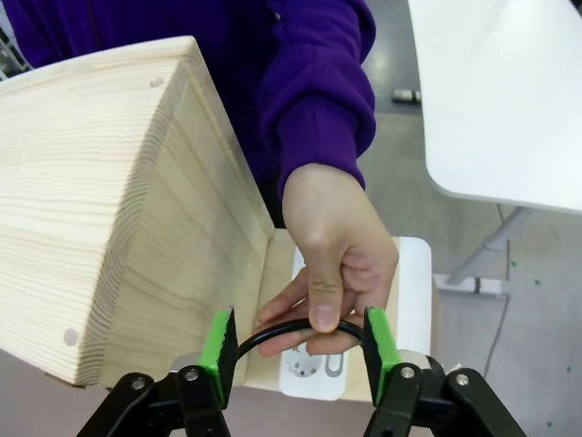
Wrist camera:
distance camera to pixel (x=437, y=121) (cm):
57.3
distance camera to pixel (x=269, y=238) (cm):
44.6
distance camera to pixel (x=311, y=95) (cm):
25.3
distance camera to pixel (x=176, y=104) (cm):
18.9
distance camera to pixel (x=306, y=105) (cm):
25.1
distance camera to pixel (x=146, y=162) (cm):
16.8
